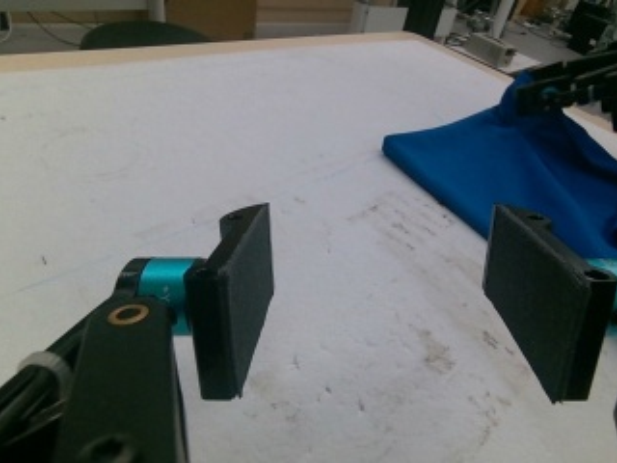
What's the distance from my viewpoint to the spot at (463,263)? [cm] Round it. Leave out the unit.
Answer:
23
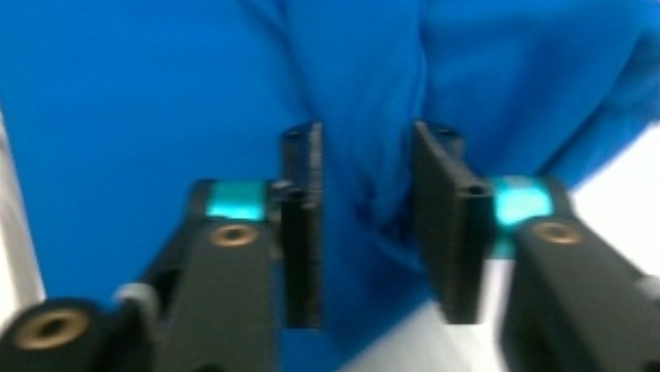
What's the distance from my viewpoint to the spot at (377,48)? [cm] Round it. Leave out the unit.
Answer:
16
